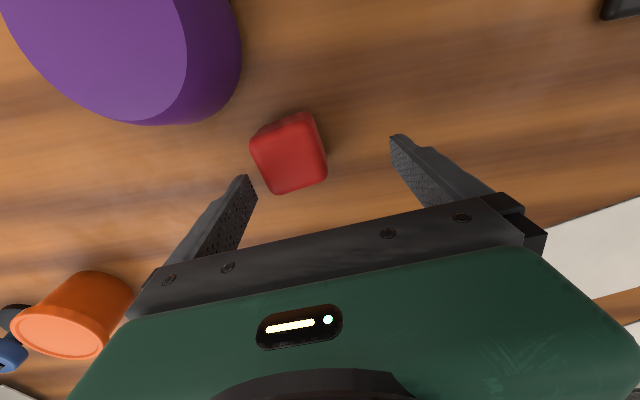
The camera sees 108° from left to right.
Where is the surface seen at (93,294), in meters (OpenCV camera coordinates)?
(-0.247, 0.103, 0.256)

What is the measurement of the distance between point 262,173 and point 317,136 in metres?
0.048

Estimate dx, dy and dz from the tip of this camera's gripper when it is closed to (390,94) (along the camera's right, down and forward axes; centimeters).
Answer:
(5.6, -6.0, 0.2)

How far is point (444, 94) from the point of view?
18.7 cm

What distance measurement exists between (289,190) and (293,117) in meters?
0.053

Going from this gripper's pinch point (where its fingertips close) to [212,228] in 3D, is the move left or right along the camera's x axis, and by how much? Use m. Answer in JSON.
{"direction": "left", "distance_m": 0.056}

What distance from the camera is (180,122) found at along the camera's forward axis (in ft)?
0.540

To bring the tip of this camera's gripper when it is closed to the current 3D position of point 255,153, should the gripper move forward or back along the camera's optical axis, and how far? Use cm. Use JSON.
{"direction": "back", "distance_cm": 2.4}

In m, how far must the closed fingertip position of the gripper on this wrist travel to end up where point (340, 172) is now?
0.040

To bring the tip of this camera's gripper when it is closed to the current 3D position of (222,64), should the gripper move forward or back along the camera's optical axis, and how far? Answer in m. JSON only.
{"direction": "back", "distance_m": 0.035}

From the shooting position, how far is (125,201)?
231 mm

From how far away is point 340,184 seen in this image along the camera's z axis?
225mm

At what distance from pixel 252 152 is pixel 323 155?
5.0cm

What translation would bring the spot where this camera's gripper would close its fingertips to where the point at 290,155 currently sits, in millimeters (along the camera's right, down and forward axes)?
(-20, -6, -24)

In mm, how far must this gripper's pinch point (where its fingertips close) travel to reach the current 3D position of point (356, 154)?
46

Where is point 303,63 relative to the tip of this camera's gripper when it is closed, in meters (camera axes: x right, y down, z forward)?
(-0.012, -0.078, -0.009)

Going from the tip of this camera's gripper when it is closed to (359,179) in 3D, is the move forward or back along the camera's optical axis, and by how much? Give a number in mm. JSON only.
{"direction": "forward", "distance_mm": 39}

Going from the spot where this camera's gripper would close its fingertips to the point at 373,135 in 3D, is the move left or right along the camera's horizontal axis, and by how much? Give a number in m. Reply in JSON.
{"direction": "right", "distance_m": 0.047}

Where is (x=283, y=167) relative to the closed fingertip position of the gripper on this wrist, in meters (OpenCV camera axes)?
(-0.025, 0.001, -0.020)

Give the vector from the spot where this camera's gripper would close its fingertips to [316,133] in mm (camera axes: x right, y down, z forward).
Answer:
(-2, -25, -13)
